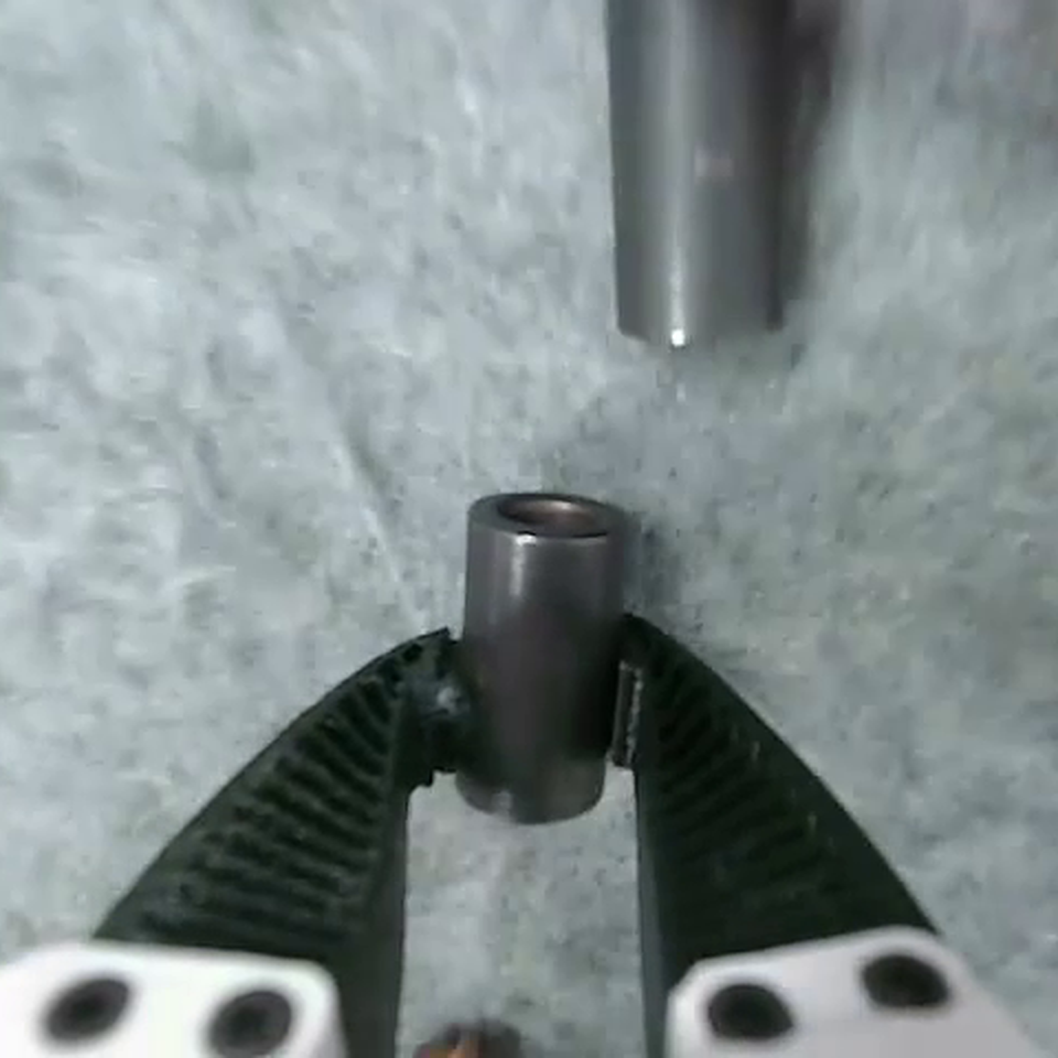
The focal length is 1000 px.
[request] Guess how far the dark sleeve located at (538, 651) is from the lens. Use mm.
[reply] About 116 millimetres.
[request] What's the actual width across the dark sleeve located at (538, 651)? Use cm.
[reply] 1.9 centimetres wide.
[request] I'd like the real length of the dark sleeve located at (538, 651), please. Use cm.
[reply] That's around 4.0 centimetres.
